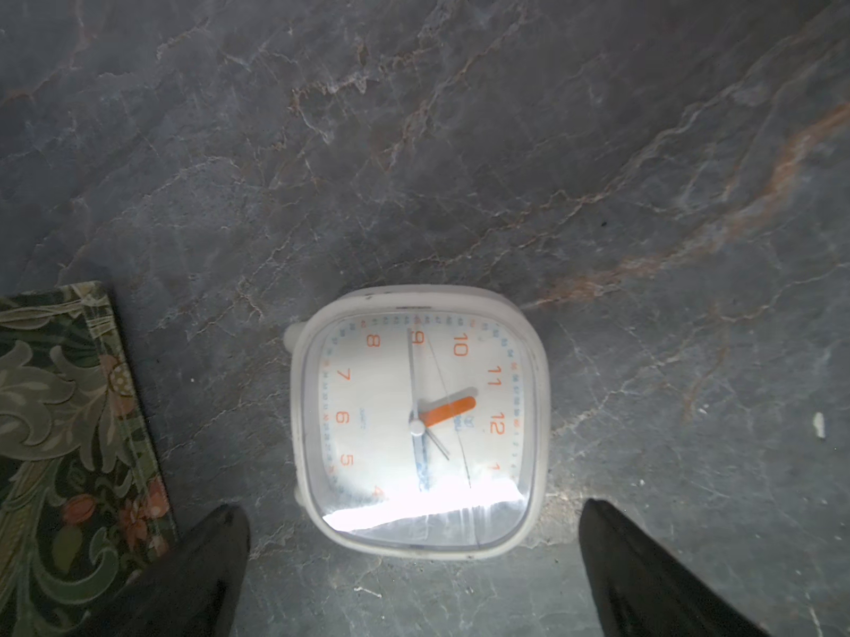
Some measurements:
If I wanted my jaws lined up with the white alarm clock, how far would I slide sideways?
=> 0.001 metres right.
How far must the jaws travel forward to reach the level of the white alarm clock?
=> 0.047 metres.
